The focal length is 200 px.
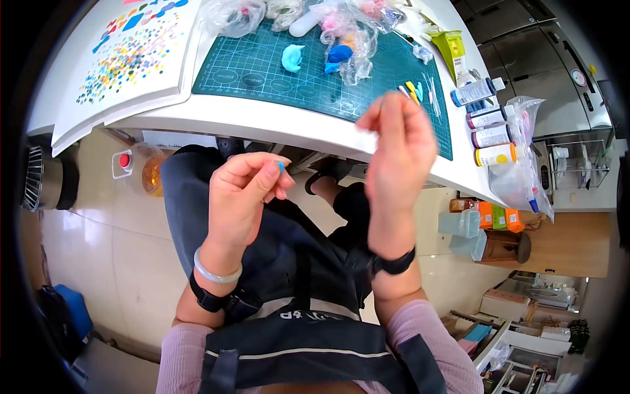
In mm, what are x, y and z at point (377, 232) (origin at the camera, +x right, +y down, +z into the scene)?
(61, 35, 233)

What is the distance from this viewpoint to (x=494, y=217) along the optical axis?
4.393ft

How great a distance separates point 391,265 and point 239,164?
0.722ft

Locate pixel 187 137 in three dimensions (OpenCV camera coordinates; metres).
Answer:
(-0.580, -0.269, 0.668)

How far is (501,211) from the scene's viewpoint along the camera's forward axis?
1265 millimetres

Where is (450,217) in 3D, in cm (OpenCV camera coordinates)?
(100.8, 12.0, 141.9)

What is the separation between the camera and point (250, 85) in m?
0.190

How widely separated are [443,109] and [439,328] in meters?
0.409

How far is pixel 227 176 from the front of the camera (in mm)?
177

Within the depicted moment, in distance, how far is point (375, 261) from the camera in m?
0.253

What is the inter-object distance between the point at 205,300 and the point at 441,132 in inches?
19.16

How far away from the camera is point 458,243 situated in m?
1.708

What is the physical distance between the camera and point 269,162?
0.171 meters

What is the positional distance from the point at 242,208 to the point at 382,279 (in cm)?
22.0

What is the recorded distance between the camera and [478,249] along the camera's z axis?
1.453 m

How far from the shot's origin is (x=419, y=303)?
0.252 m

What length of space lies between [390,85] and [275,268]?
1.275 ft
